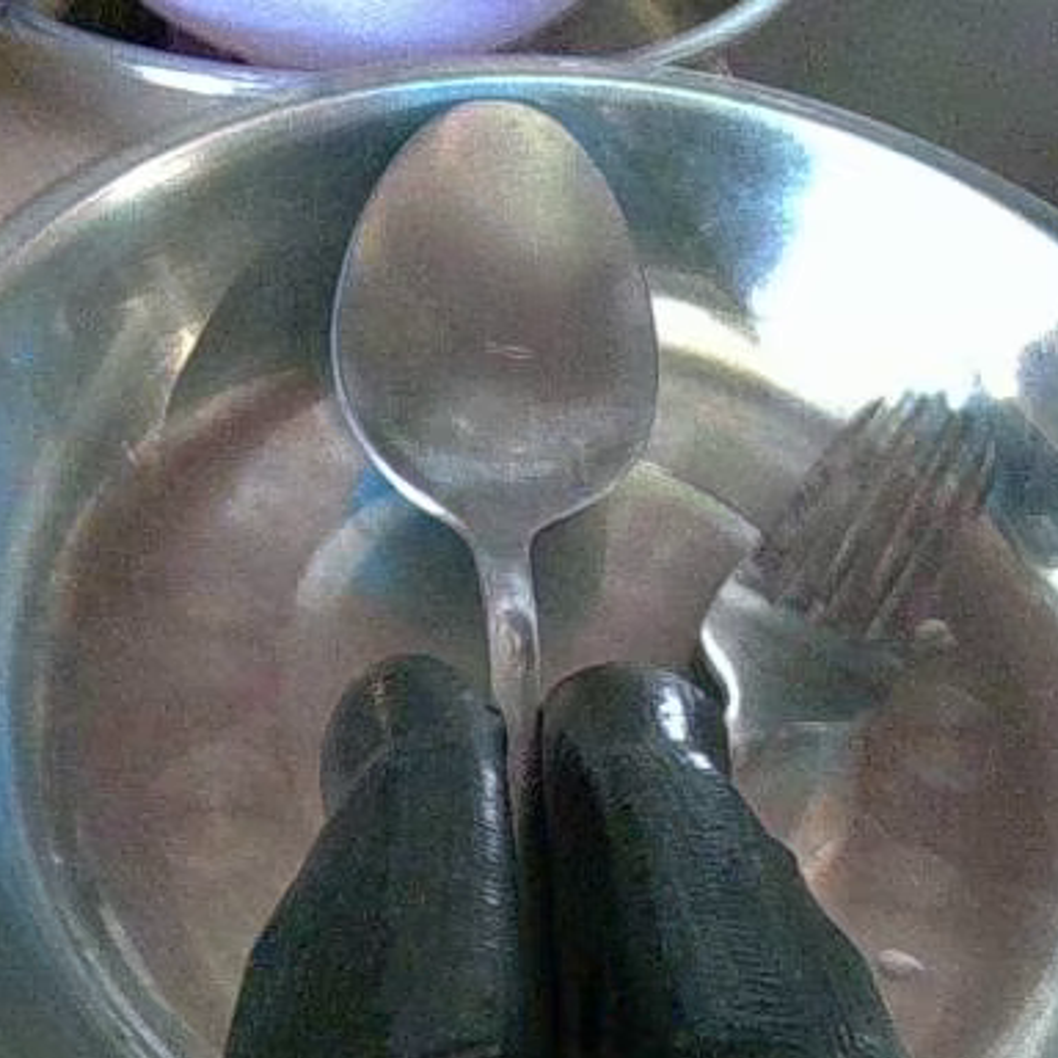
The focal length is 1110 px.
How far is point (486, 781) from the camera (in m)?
0.079
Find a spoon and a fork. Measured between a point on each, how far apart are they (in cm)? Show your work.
Spoon: at (491, 332), depth ~ 13.6 cm
Fork: at (872, 508), depth ~ 15.2 cm
Difference across the image ~ 5.7 cm
Depth difference = 15.2 - 13.6 = 1.6 cm
Total distance = sqrt(difference across the image**2 + depth difference**2) = sqrt(5.7**2 + 1.6**2) = 5.9 cm
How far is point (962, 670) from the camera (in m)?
0.146
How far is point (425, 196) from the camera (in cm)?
13.8
